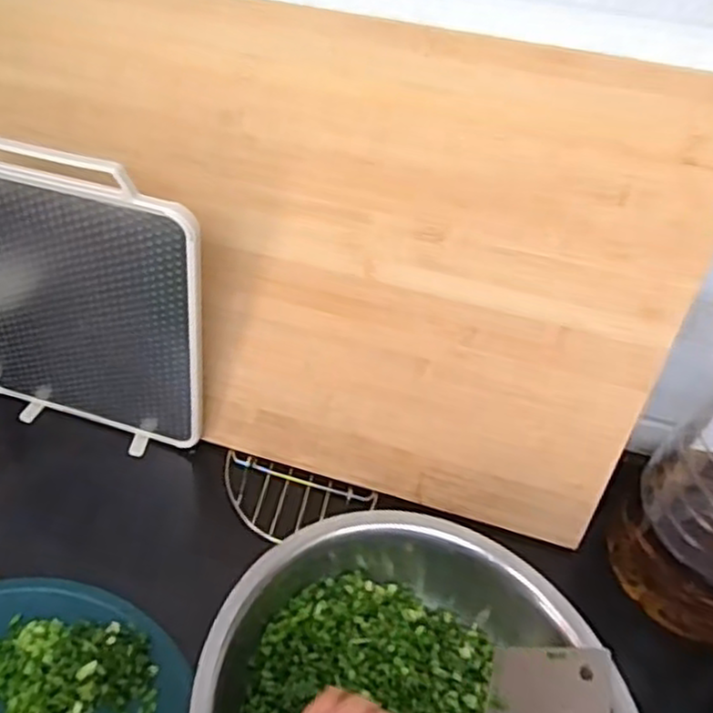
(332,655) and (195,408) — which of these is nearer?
(332,655)

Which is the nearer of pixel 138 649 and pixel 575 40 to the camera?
pixel 575 40

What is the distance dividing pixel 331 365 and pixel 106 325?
0.801ft

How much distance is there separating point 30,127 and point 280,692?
57.5 cm

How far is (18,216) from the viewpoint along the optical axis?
1.998 feet

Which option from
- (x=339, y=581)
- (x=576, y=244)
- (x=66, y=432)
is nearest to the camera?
(x=576, y=244)

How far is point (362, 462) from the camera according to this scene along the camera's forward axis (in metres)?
0.815

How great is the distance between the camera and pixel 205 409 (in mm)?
795

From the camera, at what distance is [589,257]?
62.4cm

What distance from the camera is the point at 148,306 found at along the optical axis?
662 millimetres

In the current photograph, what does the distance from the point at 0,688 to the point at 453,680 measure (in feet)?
1.289

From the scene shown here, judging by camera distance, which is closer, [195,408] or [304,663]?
[304,663]

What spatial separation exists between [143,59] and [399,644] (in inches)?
22.56

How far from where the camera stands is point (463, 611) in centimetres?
75.1

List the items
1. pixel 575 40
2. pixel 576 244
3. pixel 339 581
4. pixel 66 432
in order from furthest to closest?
pixel 66 432
pixel 339 581
pixel 576 244
pixel 575 40

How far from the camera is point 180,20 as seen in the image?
553 millimetres

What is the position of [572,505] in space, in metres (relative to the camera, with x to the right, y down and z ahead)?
(0.218, 0.146, 0.791)

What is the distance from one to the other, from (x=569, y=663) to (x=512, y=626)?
0.719ft

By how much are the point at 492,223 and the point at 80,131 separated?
40.2cm

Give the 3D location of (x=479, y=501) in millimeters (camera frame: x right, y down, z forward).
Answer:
(129, 151, 822)

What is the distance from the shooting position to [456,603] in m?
0.758

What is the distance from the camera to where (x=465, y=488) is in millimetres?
816

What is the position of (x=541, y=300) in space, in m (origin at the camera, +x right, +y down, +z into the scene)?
(0.164, -0.055, 0.652)
